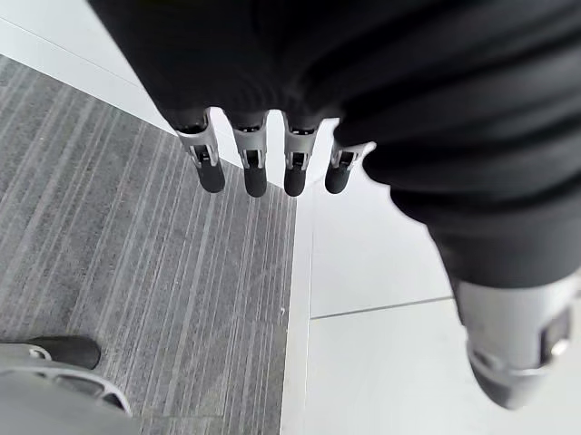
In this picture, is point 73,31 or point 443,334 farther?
point 73,31

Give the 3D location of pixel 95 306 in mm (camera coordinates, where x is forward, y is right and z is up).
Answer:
(516, -377, -154)

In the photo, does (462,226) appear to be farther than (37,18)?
No

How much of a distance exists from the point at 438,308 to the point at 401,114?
44.8 cm

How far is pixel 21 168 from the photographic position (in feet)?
1.682

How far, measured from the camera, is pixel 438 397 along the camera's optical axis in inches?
15.54

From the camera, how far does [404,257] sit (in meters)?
0.516

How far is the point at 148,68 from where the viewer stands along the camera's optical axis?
0.070 meters

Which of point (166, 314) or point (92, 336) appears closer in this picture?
point (92, 336)

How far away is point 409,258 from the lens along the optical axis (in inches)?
19.92

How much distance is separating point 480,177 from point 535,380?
0.103 m

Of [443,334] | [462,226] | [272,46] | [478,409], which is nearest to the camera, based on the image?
[272,46]

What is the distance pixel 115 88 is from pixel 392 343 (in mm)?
775

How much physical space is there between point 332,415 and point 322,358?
10.6 cm

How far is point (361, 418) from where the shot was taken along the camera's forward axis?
48.2 centimetres

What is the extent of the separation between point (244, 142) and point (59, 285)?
556mm

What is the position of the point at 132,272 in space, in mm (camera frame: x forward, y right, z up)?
(569, -340, -98)

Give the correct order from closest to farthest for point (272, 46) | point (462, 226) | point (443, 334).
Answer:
point (272, 46) → point (462, 226) → point (443, 334)

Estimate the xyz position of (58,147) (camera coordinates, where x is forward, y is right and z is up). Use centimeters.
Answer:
(55.9, -48.4, 15.7)

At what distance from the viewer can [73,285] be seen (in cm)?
50.6

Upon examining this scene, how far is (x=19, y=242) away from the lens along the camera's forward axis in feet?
1.575

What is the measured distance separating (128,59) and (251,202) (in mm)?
742

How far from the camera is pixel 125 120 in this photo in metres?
0.658
